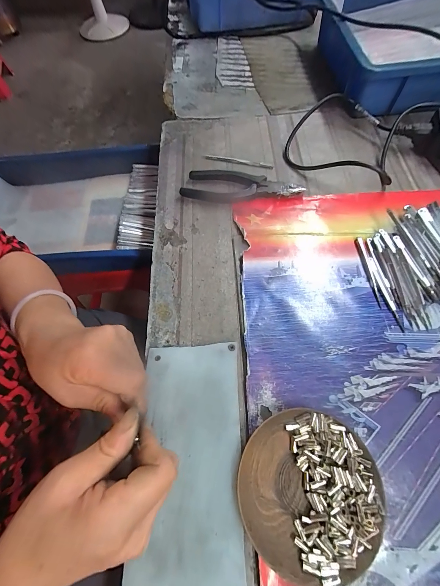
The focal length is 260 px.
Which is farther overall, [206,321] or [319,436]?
[206,321]

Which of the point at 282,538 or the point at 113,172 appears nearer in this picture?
the point at 282,538

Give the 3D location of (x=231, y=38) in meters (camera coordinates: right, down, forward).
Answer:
(0.022, -0.511, 0.523)

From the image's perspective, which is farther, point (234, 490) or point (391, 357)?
point (391, 357)

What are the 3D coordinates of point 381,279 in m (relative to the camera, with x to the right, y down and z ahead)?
(0.189, -0.016, 0.306)

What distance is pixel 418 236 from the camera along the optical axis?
305 millimetres

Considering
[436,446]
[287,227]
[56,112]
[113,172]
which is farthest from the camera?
[56,112]

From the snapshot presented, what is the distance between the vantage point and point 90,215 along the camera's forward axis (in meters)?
0.571

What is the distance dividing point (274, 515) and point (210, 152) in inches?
17.38

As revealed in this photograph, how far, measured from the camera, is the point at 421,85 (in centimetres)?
38.0

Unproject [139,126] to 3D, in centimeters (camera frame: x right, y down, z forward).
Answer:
(-39.1, -80.8, 126.5)

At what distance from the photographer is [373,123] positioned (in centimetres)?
39.5

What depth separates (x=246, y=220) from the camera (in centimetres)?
35.1

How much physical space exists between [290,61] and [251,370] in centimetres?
56.4

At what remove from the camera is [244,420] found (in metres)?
0.254

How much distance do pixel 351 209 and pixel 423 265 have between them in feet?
0.372

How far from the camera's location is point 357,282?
30.9 centimetres

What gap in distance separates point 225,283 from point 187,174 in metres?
0.186

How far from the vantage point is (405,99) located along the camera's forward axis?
1.320ft

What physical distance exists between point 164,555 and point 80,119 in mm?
1836

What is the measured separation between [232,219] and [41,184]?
519 mm

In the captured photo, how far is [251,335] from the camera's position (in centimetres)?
28.4

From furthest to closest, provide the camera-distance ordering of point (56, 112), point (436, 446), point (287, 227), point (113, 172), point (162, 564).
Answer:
point (56, 112) → point (113, 172) → point (287, 227) → point (436, 446) → point (162, 564)
